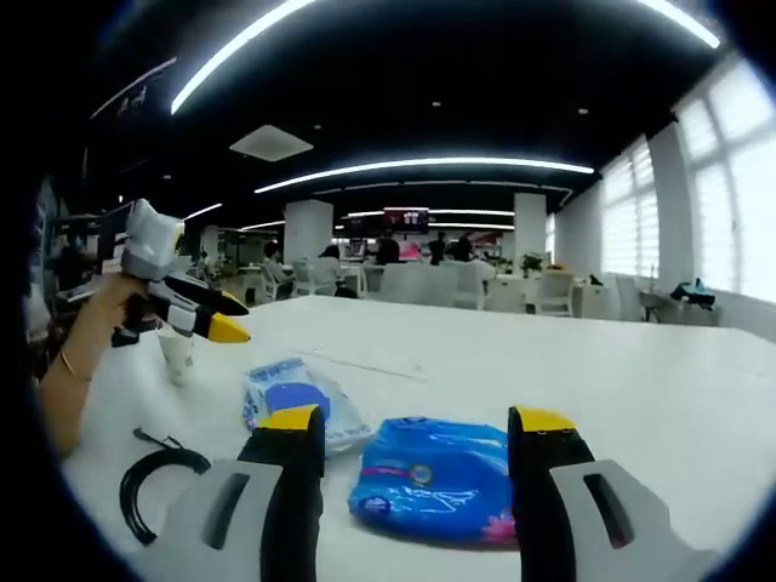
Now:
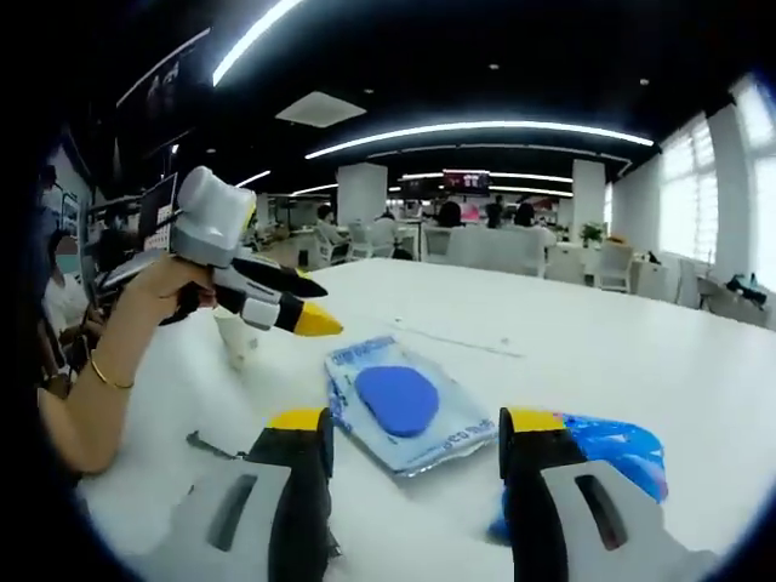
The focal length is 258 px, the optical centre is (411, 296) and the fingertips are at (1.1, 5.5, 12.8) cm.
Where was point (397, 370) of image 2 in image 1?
[300, 386]
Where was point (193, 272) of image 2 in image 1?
[135, 285]
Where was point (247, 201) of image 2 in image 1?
[177, 226]
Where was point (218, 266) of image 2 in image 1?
[153, 279]
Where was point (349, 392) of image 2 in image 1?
[260, 402]
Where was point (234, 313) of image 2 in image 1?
[166, 322]
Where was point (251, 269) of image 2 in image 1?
[181, 287]
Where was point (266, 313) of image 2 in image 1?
[185, 319]
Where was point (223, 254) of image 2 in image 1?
[156, 269]
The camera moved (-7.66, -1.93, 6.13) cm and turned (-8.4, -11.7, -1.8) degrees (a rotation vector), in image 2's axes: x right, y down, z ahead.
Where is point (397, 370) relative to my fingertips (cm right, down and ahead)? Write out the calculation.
In image 1: (300, 386)
Lens distortion: too large to triangulate
Depth by eye ≈ 29.4 cm
Right of the camera ≈ -1.7 cm
Down from the camera ≈ 8.7 cm
Offset = (right, down, depth) − fingertips = (-1.7, 8.7, 29.4) − (1.1, 5.5, 12.8) = (-2.8, 3.2, 16.6) cm
Is that point where the fingertips would close? no
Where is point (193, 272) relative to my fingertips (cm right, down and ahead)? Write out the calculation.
In image 1: (135, 285)
Lens distortion: too large to triangulate
Depth by eye ≈ 16.0 cm
Right of the camera ≈ -18.6 cm
Down from the camera ≈ -2.1 cm
Offset = (right, down, depth) − fingertips = (-18.6, -2.1, 16.0) − (1.1, 5.5, 12.8) = (-19.7, -7.6, 3.2) cm
Is that point where the fingertips would close? no
